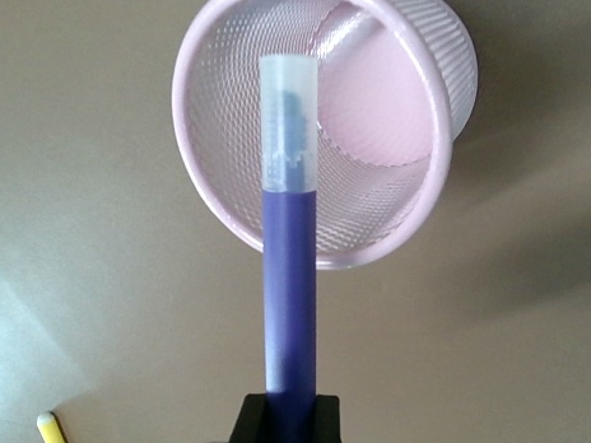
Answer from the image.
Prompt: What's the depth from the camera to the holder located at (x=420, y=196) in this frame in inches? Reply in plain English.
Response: Estimated at 5.5 inches.

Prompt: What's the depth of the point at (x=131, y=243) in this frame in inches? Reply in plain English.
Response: Estimated at 13.7 inches.

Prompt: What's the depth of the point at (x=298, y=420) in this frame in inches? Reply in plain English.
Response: Estimated at 5.6 inches.

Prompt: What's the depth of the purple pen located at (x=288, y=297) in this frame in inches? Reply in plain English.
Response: Estimated at 5.3 inches.

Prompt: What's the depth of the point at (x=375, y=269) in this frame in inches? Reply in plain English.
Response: Estimated at 10.7 inches.

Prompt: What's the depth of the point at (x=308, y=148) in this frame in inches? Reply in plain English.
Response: Estimated at 5.0 inches.

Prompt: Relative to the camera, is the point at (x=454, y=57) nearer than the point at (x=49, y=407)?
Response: yes

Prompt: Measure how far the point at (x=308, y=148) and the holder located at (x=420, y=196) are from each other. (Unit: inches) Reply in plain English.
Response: The distance is about 1.4 inches.

